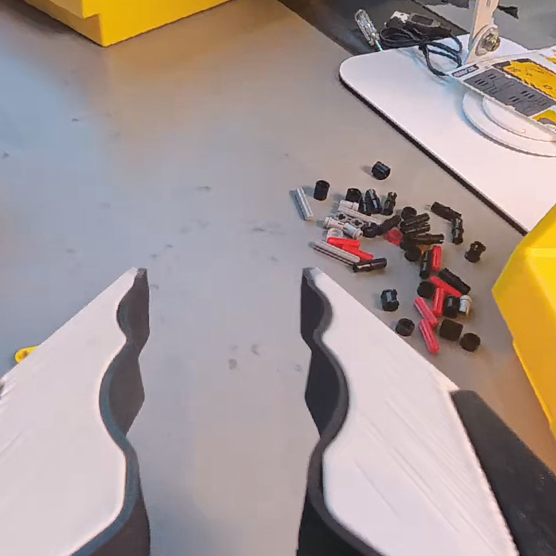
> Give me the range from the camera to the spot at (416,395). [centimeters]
roughly 9.3cm
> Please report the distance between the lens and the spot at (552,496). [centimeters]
roughly 7.6cm
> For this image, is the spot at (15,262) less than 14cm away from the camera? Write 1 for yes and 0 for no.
0
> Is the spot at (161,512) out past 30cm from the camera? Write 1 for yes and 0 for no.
0
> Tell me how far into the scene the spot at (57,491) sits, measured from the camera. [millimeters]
roughly 69mm
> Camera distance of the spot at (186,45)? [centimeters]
roughly 40.8cm
